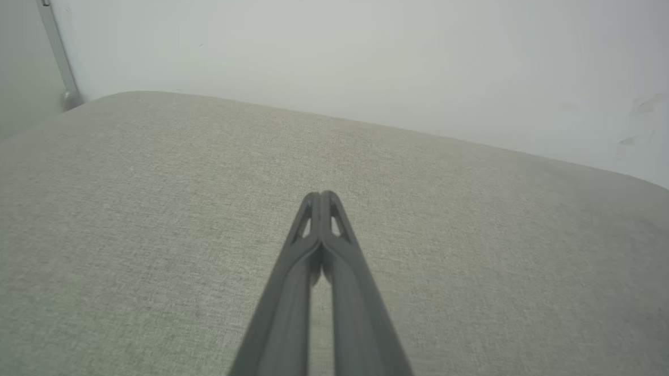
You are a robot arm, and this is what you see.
Depth to the surface at (81, 172), please. 266 mm
How far away from the viewer does the surface at (400, 25) sit? 549 mm
camera distance: the surface at (559, 110) less than the surface at (633, 366)? Write 1 for yes and 0 for no. 0
How far from the camera would you say the surface at (357, 122) is? 490 mm
Does the surface at (505, 108) fall at a range of less than 1000 mm from the camera? Write 1 for yes and 0 for no. 1
What is the distance between the surface at (357, 122) and the surface at (505, 108), measured point to point? 397 mm
From where this photo was taken, how far away is the surface at (511, 317)? 216 mm
